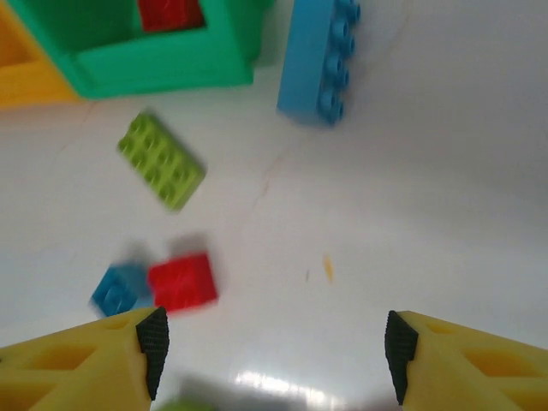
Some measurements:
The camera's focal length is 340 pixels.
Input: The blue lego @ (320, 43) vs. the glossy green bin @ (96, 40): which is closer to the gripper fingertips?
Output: The blue lego
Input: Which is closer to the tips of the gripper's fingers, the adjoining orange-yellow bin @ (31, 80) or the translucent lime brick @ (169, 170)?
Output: The translucent lime brick
